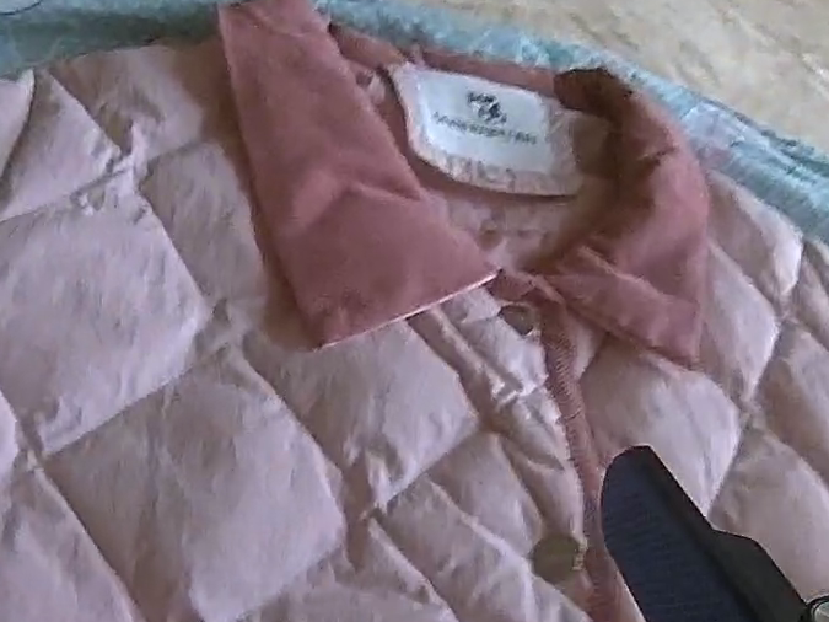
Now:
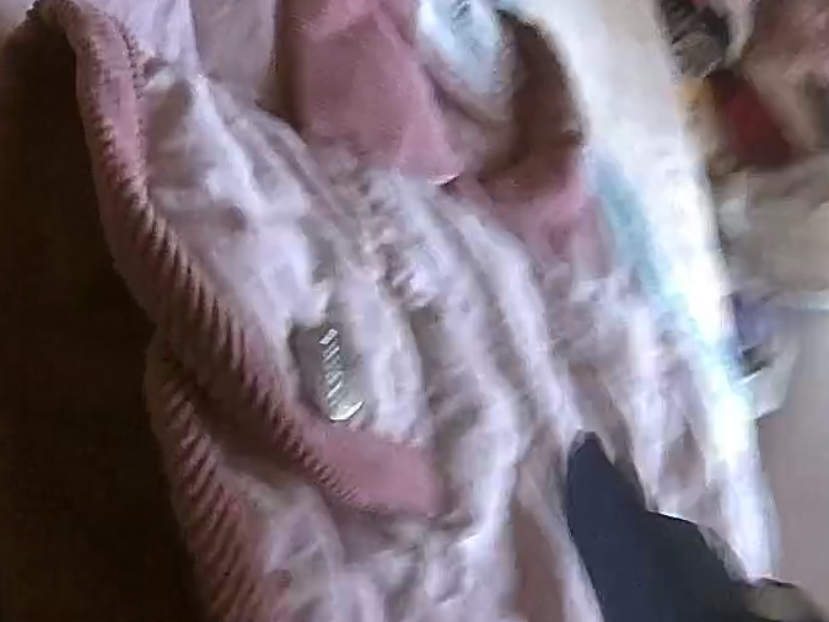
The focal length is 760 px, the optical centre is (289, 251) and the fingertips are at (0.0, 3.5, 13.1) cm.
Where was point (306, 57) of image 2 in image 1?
[290, 253]
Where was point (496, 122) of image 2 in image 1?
[575, 189]
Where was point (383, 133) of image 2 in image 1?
[381, 281]
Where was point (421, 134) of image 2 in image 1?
[438, 259]
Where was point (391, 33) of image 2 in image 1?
[375, 191]
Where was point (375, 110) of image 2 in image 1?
[369, 264]
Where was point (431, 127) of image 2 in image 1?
[456, 244]
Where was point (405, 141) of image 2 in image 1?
[412, 277]
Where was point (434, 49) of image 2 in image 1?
[470, 163]
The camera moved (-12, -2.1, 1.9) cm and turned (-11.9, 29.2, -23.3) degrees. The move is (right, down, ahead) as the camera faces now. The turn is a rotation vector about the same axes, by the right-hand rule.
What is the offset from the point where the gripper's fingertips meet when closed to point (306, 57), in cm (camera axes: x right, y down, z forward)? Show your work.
In image 1: (290, 253)
Lens distortion: small
Without the rotation = (290, 253) rotated by (11.9, -29.2, 23.3) degrees = (-93, -6)
Shift in x = -93 - 306 = -399 px
Pixels from centre = -93 - 289 = -382 px
Depth = (focal length * move right - pixels from centre * move ahead) / shift = (760 * (-12) - (-382) * 1.9) / (-399) = (-9120 - (-725.8)) / (-399) = -8394.2 / (-399) = 21.0 cm
Right of the camera = (x - centre x) * depth / focal length = (306 - 289) * 21.0 / 760 = 0.5 cm
Down from the camera = (y - centre y) * depth / focal length = (57 - 251) * 21.0 / 760 = -5.4 cm
Offset = (right, down, depth) - fingertips = (0.5, -5.4, 21.0) - (0.0, 3.5, 13.1) = (0.5, -8.9, 7.9) cm
Is that point where the fingertips would close? no
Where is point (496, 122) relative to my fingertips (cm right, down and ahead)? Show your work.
In image 1: (575, 189)
Lens distortion: small
Without the rotation = (575, 189) rotated by (11.9, -29.2, 23.3) degrees = (219, 74)
Shift in x = 219 - 496 = -277 px
Pixels from centre = 219 - 289 = -70 px
Depth = (focal length * move right - pixels from centre * move ahead) / shift = (760 * (-12) - (-70) * 1.9) / (-277) = (-9120 - (-133)) / (-277) = -8987 / (-277) = 32.4 cm
Right of the camera ≈ 9.2 cm
Down from the camera ≈ -5.7 cm
Offset = (right, down, depth) - fingertips = (9.2, -5.7, 32.4) - (0.0, 3.5, 13.1) = (9.2, -9.2, 19.3) cm
Is that point where the fingertips would close? no
